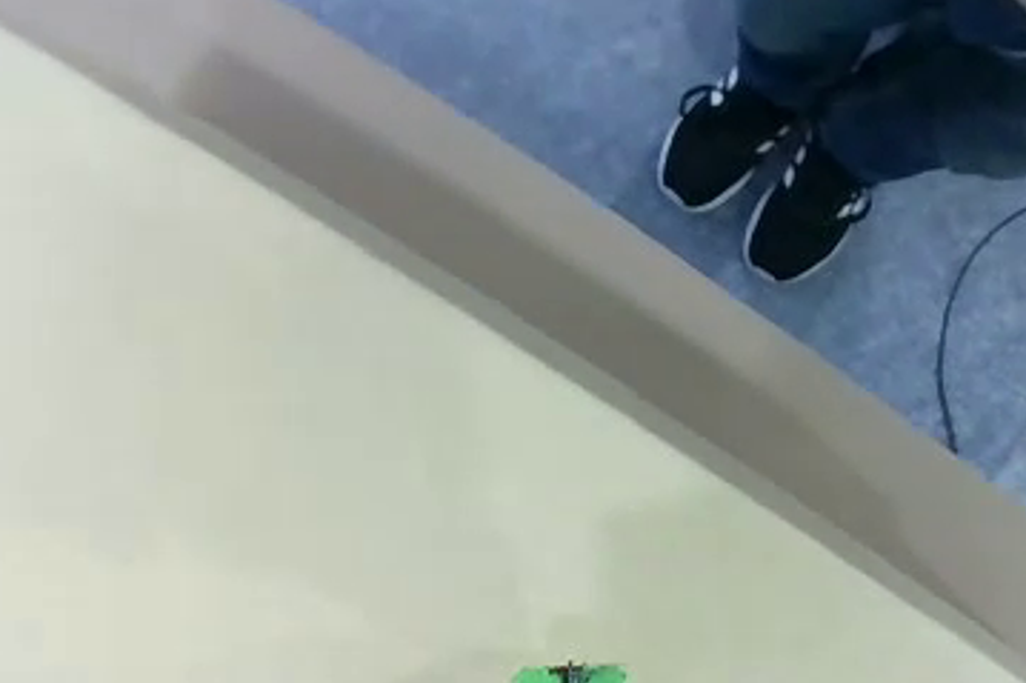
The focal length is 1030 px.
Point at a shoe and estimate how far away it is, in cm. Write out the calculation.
Position in the image: (721, 135)
Edges: (681, 117), (754, 173)
Span in pixels = sqrt((754 - 681)**2 + (173 - 117)**2) = 92 px
Physical span ~ 10.2 cm
Distance = focal length * physical span / span in pixels = 1030 * 10.2 / 92 = 114.2 cm
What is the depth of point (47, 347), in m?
0.161
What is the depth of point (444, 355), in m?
0.163
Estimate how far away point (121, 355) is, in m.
0.161
